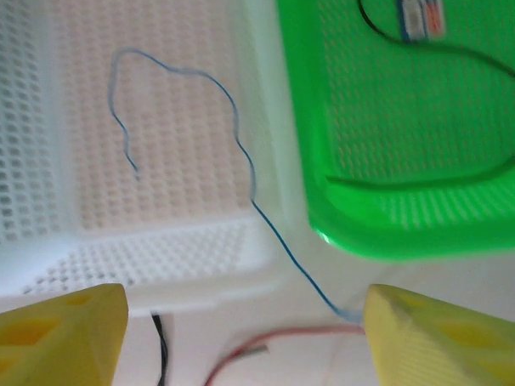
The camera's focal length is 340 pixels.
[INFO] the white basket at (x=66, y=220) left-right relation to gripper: Left
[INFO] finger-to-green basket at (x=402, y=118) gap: 248 millimeters
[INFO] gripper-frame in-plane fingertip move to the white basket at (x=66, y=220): 174 millimeters left; 107 millimeters down
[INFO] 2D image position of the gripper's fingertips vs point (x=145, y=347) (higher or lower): Higher
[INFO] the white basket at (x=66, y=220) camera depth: 324 millimeters
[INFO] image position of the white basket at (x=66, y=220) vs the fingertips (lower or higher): Higher
